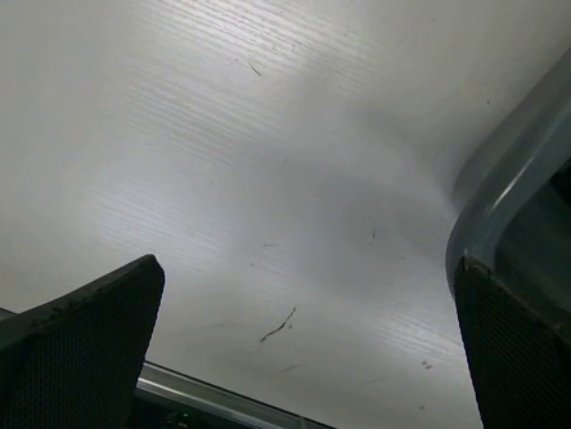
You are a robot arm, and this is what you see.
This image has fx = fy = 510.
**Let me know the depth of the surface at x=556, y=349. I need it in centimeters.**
7.9 cm or so.

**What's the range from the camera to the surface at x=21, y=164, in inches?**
The depth is 14.9 in.

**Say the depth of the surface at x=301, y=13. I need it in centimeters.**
The surface at x=301, y=13 sits about 33.8 cm away.

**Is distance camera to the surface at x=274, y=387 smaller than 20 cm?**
no

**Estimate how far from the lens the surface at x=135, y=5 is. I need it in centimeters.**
Roughly 34.4 cm from the viewpoint.

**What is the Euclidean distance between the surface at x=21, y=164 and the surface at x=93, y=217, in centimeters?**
Around 6.2 cm.

